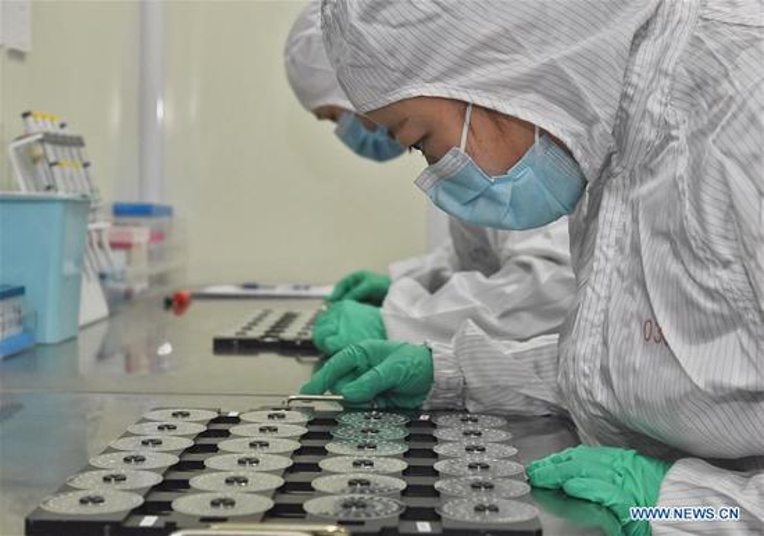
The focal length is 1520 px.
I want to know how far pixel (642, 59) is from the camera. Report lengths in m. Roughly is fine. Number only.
1.30

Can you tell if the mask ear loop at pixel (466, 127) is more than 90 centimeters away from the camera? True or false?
true

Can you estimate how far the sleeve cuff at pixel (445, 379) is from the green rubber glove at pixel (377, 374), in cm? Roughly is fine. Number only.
8

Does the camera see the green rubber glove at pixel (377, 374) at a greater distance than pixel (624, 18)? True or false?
true

